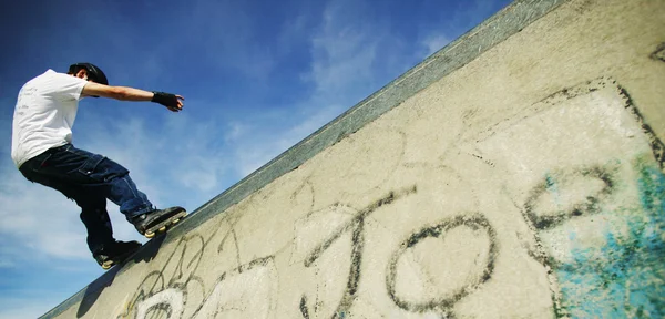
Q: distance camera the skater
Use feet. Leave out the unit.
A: 7.5
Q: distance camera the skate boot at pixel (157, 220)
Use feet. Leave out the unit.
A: 8.0
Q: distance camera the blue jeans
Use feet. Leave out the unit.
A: 7.8
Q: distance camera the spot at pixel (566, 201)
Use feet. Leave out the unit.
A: 3.8
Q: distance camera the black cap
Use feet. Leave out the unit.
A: 8.4
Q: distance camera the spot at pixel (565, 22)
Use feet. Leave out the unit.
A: 4.4
